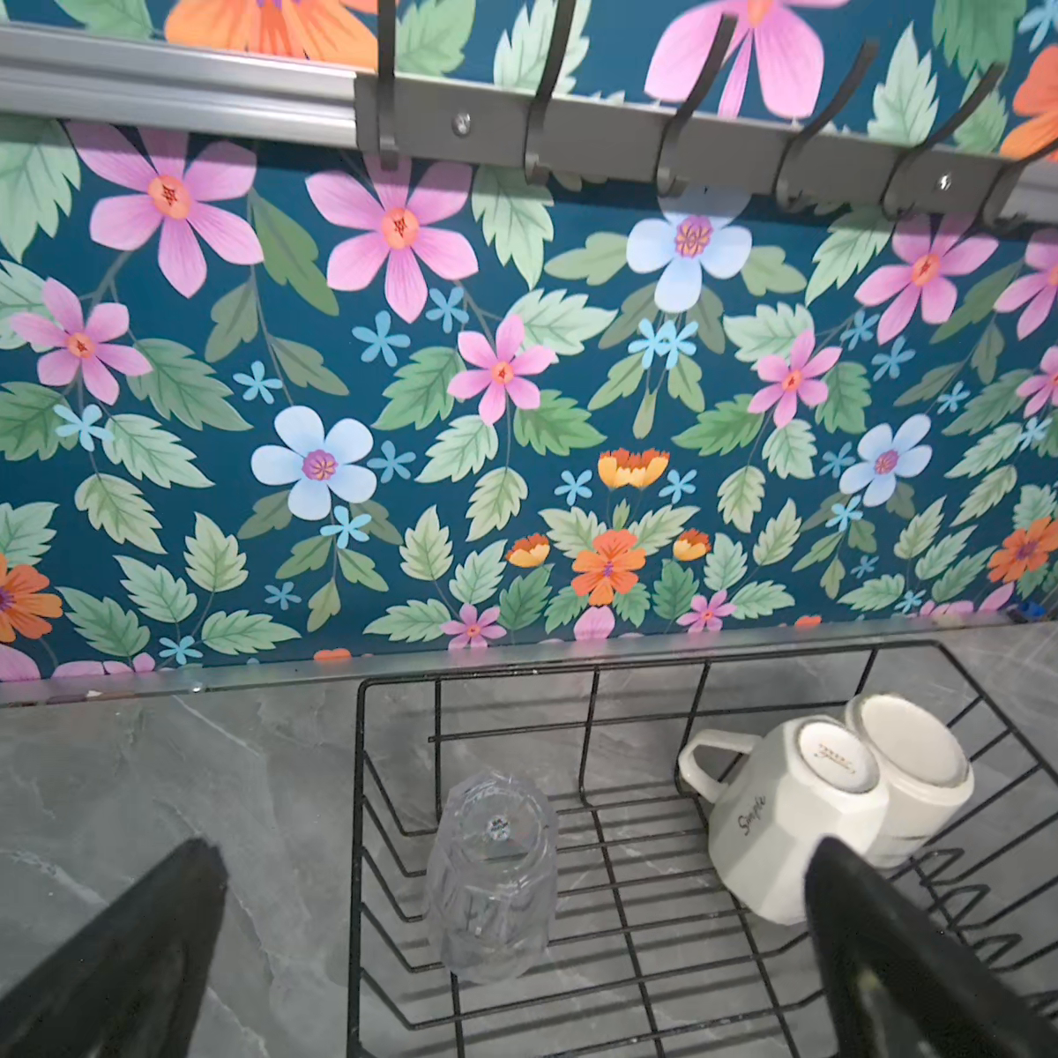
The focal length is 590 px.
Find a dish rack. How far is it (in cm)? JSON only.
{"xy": [665, 975], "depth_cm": 36.5}
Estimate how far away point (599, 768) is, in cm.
48.0
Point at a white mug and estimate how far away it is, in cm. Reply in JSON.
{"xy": [806, 791], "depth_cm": 33.3}
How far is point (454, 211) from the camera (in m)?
0.35
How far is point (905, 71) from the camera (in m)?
0.35
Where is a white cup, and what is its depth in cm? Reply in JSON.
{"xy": [917, 751], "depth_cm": 39.8}
